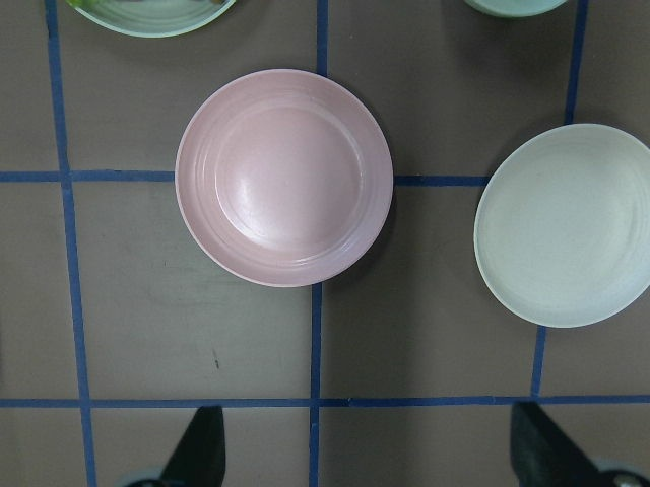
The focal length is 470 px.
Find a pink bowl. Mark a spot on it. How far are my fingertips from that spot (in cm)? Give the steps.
Where the fingertips would meet: pixel (364, 413), depth: about 16.0 cm
Pink bowl: pixel (285, 167), depth: about 45.4 cm
Ahead = object depth - fingertip depth = 45.4 - 16.0 = 29.4 cm
Right of the fingertips: about -5.4 cm
Down from the fingertips: about -13.1 cm
Total distance = sqrt(ahead^2 + right^2 + down^2) = sqrt(29.4^2 + (-5.4)^2 + (-13.1)^2) = 32.6 cm
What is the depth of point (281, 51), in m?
0.438
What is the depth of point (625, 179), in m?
0.463
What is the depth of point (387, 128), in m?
0.457
